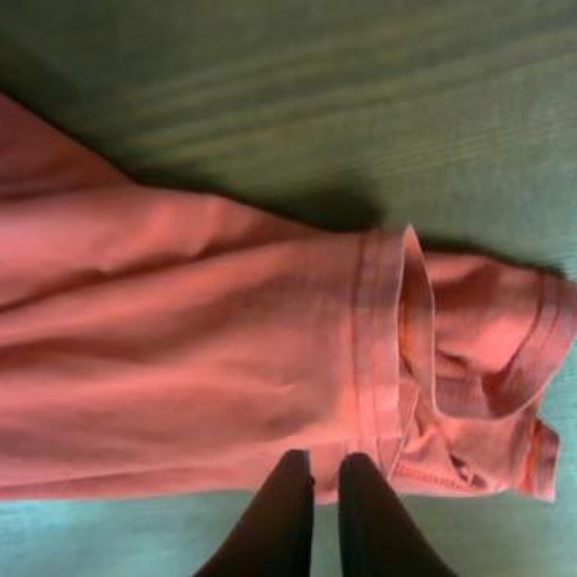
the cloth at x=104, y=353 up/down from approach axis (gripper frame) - down: 5.1 cm
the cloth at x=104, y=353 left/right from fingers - left: 9.7 cm
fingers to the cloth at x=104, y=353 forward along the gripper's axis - 12.3 cm
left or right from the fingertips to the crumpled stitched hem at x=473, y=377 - right
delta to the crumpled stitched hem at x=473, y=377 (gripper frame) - right: 6.2 cm, then down: 5.4 cm, then forward: 11.1 cm
